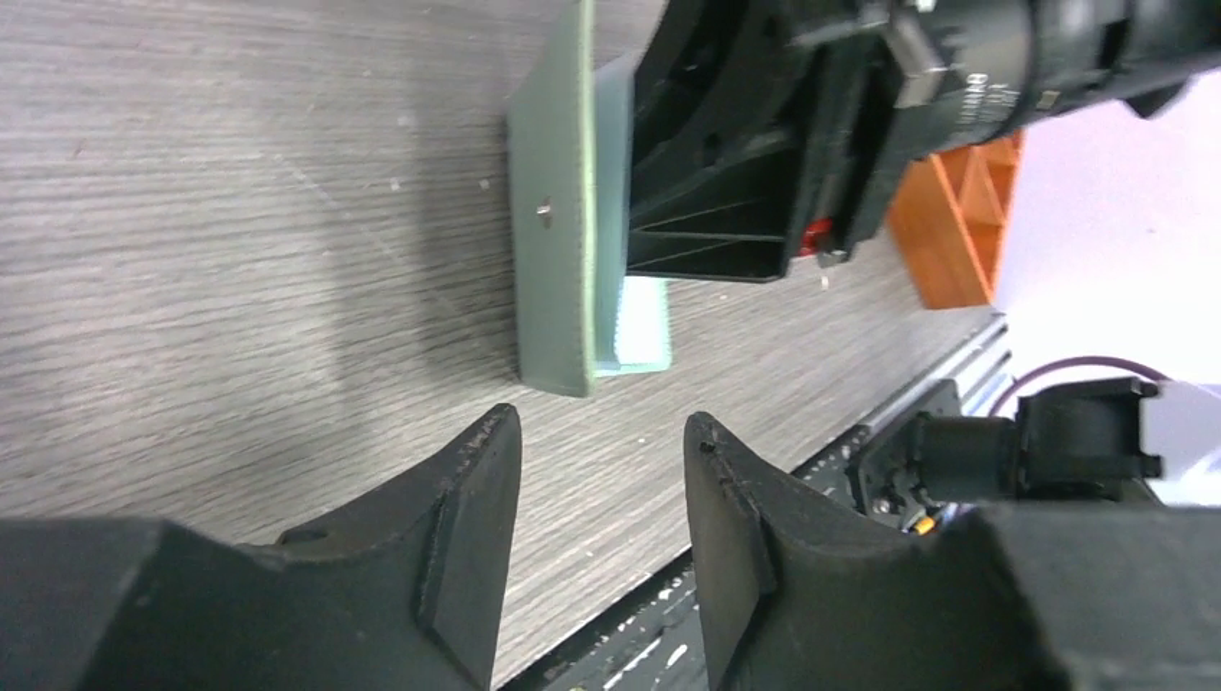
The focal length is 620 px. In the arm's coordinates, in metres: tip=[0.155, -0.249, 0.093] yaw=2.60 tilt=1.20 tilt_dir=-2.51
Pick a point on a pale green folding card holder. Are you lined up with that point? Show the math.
Pale green folding card holder: pixel (591, 310)
Going straight down, the gripper lands at: (434, 431)
Error right in the image ~ 0.013 m
Error up in the image ~ 0.032 m
Image right, in the arm's axes = (cos(yaw), sin(yaw)) = (cos(2.60), sin(2.60)) = (-0.857, 0.516)
Image up, in the arm's axes = (-sin(yaw), cos(yaw)) = (-0.516, -0.857)
Move = error right * image right + error up * image up = 0.013 * (-0.857, 0.516) + 0.032 * (-0.516, -0.857) = (-0.028, -0.021) m
Target = tip + move = (0.155, -0.249) + (-0.028, -0.021) = (0.127, -0.270) m
Length of the move = sqrt((-0.028)**2 + (-0.021)**2) = 0.035 m
Lined up (within 0.02 m)? 0.035 >= 0.02, so no
